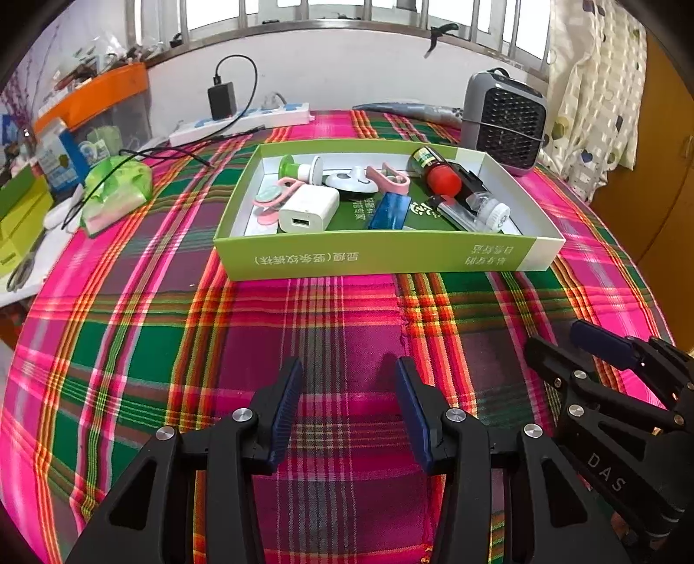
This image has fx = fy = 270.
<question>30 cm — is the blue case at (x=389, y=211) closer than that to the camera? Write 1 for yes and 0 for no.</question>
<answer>1</answer>
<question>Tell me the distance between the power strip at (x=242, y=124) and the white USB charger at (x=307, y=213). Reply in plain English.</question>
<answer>Best guess: 32.3 cm.</answer>
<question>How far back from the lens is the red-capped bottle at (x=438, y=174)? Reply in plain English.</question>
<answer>The red-capped bottle at (x=438, y=174) sits about 20.5 cm away.</answer>
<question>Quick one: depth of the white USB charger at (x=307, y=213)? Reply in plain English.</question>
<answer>It's about 16.8 cm away.</answer>
